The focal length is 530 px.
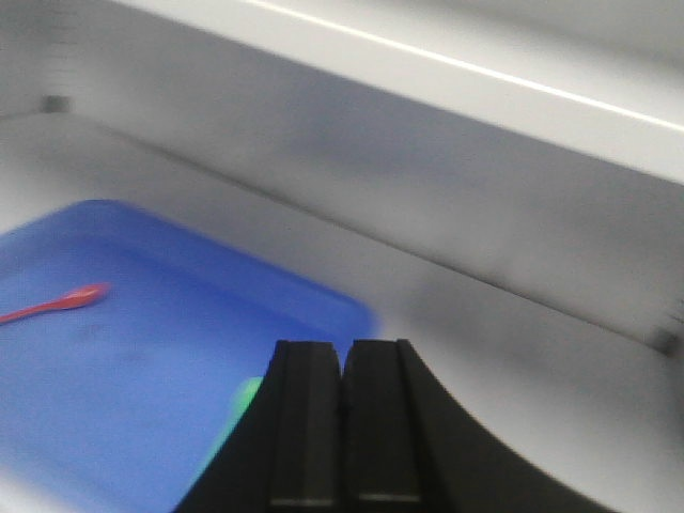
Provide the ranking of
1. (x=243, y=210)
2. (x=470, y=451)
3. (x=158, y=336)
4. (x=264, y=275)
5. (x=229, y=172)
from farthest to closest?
(x=229, y=172) > (x=243, y=210) > (x=264, y=275) > (x=158, y=336) > (x=470, y=451)

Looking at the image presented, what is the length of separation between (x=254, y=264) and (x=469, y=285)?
24.9cm

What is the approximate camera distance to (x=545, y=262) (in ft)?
1.935

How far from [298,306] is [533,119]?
31.6 centimetres

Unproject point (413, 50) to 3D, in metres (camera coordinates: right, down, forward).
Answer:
(0.027, -0.072, 0.201)

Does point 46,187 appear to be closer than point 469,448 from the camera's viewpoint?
No

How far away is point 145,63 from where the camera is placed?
0.667 metres

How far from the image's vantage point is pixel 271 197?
0.679 meters

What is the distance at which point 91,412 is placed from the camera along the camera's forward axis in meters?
0.351

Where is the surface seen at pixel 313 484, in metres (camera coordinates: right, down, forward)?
(-0.004, 0.034, 0.074)

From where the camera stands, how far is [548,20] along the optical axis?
0.517 metres

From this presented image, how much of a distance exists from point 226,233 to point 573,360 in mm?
380

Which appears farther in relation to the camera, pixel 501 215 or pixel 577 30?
pixel 501 215

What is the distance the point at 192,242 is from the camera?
19.53 inches

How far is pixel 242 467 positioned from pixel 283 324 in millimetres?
396

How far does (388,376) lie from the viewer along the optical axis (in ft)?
0.340

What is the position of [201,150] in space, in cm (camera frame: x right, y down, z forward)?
(-18.2, -11.7, 68.9)

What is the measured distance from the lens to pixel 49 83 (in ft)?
2.400

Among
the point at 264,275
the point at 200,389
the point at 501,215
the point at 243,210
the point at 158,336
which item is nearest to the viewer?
the point at 200,389

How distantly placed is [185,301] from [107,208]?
13.4 centimetres

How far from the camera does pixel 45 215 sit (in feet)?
1.618

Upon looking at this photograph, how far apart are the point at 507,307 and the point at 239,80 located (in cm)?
40.3
